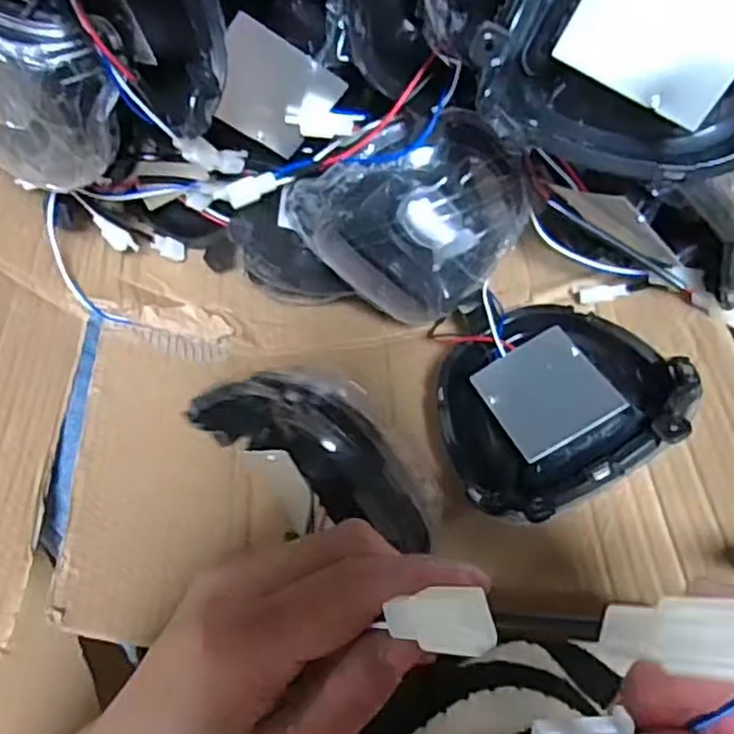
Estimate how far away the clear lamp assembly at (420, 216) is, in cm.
44.9
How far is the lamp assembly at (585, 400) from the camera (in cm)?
41.1
